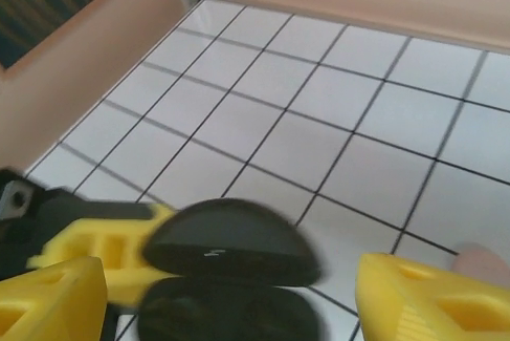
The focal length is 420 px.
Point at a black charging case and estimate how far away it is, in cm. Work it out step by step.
Pixel: (222, 316)
Edge pixels: (153, 284), (309, 284)
Apparent size = 309 - 153 = 156 px
Real size ≈ 4.1 cm
Distance from the camera = focal length · real size / apparent size = 420 · 4.1 / 156 = 11.0 cm
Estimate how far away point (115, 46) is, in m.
0.778
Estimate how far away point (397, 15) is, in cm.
63.7
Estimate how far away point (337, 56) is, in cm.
62.5
